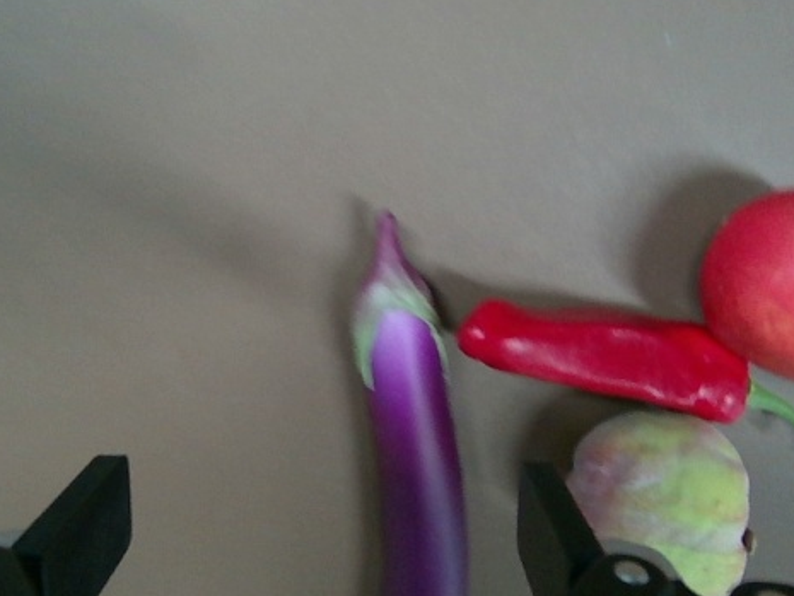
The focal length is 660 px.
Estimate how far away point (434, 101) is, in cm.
28.4
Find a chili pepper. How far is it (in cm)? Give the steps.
Location: (666, 364)
Opposite edges: (641, 400), (664, 319)
Size in pixels = sqrt((664 - 641)^2 + (400 - 319)^2) = 84 px
Physical size: about 3.5 cm
Depth = focal length * physical size / size in pixels = 660 * 3.5 / 84 = 27.5 cm
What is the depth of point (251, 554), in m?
0.324
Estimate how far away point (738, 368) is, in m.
0.272
